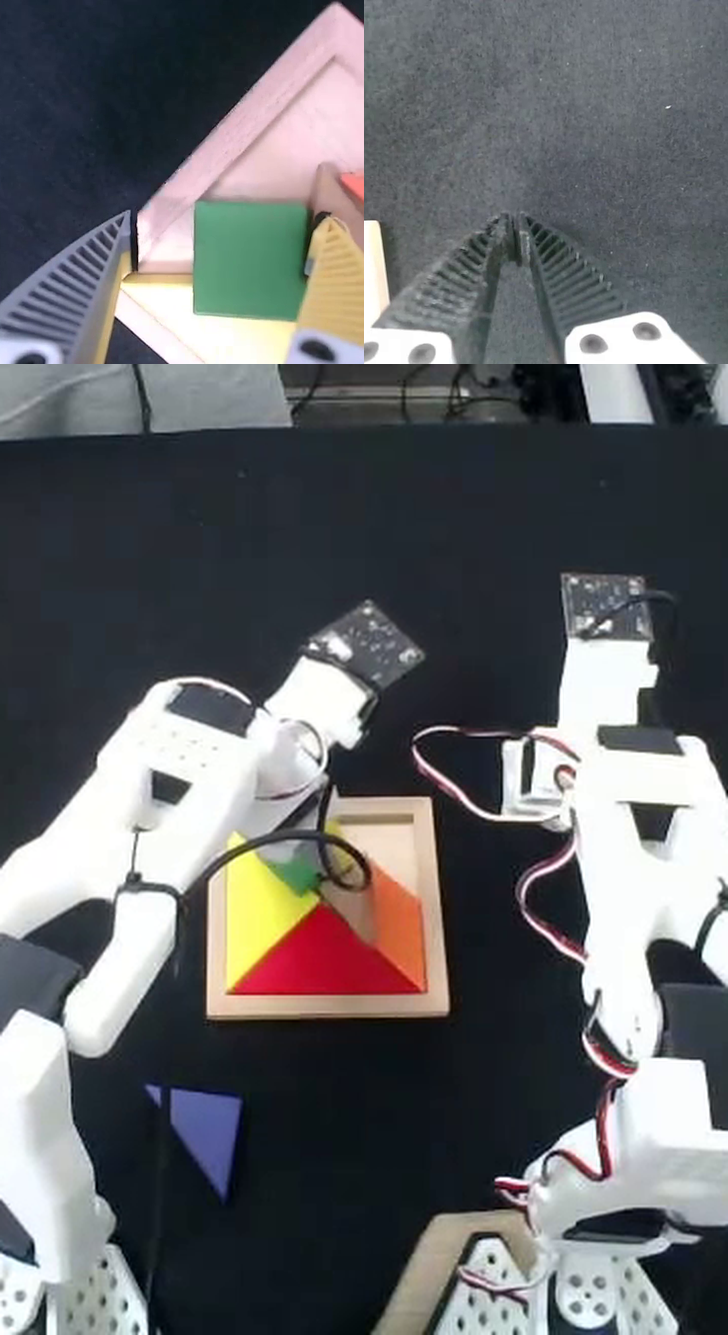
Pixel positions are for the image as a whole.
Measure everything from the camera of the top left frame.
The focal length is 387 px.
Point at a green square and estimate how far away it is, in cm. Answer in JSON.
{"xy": [250, 257], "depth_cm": 12.1}
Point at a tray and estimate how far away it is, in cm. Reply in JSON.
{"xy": [259, 100], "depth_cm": 11.7}
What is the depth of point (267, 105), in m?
0.117
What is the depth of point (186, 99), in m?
0.121
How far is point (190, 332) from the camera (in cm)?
13.6
